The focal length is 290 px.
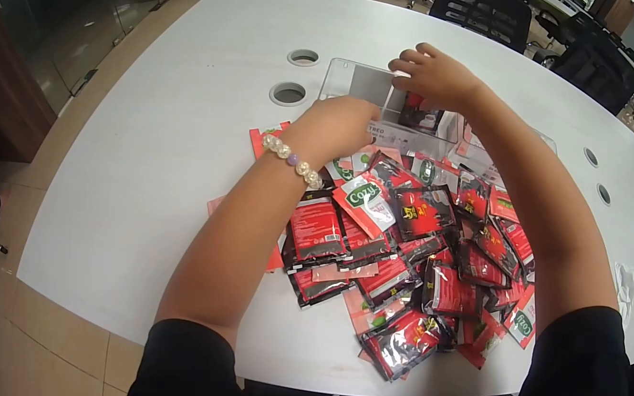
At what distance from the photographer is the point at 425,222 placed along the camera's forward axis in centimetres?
34.0

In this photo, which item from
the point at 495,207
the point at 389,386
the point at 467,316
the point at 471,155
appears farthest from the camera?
the point at 471,155

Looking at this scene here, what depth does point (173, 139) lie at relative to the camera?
0.43 m

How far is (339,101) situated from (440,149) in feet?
0.76

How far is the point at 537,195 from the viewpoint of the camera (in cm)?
21.9

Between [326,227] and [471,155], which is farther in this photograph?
[471,155]

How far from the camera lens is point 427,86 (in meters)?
0.35

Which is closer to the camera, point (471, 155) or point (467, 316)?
point (467, 316)

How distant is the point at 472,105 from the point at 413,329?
0.28 meters

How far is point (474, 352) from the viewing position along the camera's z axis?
295 mm

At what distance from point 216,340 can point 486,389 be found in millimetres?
340

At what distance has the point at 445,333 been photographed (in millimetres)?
298

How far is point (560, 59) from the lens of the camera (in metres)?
1.03

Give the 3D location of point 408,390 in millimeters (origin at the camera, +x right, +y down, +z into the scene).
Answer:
(106, 223, 275)

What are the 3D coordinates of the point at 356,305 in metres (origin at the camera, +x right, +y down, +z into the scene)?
(0.045, 0.124, 0.320)

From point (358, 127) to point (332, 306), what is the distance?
0.20 m

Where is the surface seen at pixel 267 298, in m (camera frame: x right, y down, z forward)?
(-0.058, 0.114, 0.317)

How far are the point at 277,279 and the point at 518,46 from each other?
47.44 inches

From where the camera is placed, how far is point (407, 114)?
0.45 meters

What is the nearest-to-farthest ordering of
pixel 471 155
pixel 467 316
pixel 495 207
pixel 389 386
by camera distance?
1. pixel 389 386
2. pixel 467 316
3. pixel 495 207
4. pixel 471 155

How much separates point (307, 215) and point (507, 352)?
0.33 m

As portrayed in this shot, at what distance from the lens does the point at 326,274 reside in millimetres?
326
